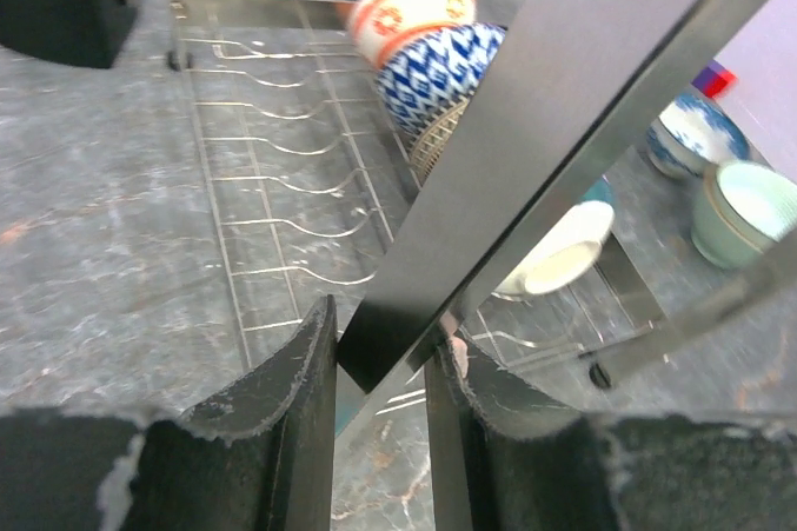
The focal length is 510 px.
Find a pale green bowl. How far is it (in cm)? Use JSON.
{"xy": [751, 204], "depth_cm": 47.9}
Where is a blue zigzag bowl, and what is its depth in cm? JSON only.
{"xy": [429, 77], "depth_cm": 36.0}
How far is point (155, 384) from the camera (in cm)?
30.9
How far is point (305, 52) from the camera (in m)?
0.526
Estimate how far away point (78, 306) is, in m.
0.321
